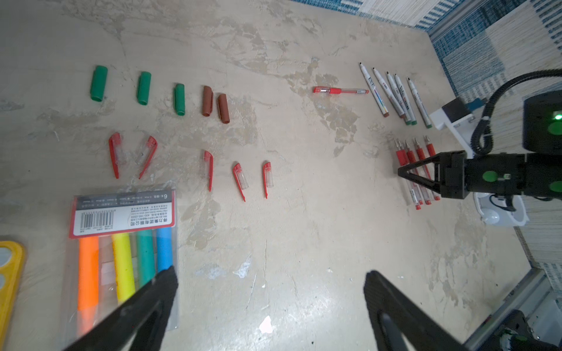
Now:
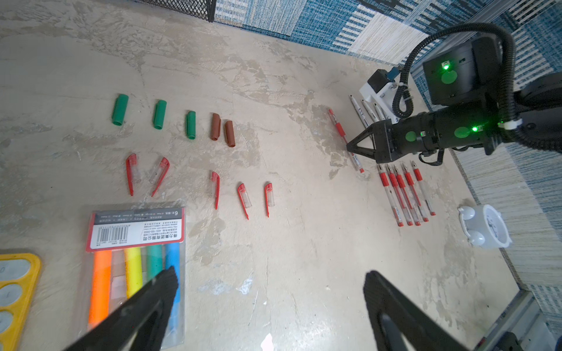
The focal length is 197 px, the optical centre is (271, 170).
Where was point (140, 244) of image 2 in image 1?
[128, 230]
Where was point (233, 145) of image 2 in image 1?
[227, 121]
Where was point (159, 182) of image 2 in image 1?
[147, 163]
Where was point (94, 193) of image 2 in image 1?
[76, 176]
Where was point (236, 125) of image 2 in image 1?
[230, 99]
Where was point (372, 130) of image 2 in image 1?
moved
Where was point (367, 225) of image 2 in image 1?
[374, 205]
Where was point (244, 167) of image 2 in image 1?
[240, 145]
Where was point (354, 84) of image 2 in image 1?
[364, 50]
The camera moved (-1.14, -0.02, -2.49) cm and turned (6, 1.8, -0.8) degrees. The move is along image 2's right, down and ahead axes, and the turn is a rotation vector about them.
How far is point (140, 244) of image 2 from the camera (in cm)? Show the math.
Match in image 1: (128, 230)
Lens distortion: small
Without the rotation = (128, 230) rotated by (-6, -1.8, 0.8) degrees = (111, 253)
Disparity in x = 111 - 140 = -29 px
Pixels from centre = 111 - 271 = -160 px
Depth = (focal length * move right - pixels from centre * move ahead) / disparity = (197 * (-1.14) - (-160) * (-2.49)) / (-29) = (-224.58 - 398.4) / (-29) = -622.98 / (-29) = 21.5 cm
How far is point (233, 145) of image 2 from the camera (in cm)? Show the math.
Match in image 1: (227, 121)
Lens distortion: small
Without the rotation = (227, 121) rotated by (-6, -1.8, 0.8) degrees = (222, 142)
Disparity in x = 222 - 233 = -11 px
Pixels from centre = 222 - 271 = -49 px
Depth = (focal length * move right - pixels from centre * move ahead) / disparity = (197 * (-1.14) - (-49) * (-2.49)) / (-11) = (-224.58 - 122.01) / (-11) = -346.59 / (-11) = 31.5 cm
